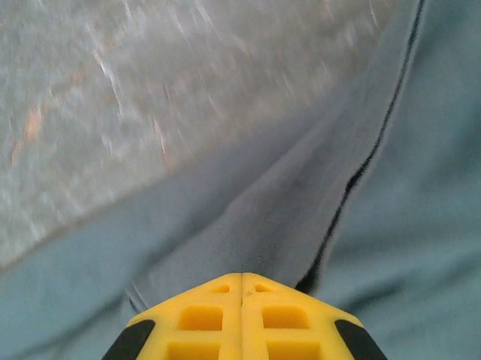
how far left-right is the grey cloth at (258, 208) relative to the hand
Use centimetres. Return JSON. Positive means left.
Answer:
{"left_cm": -0.8}
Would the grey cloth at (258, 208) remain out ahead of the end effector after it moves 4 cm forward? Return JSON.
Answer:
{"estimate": true}
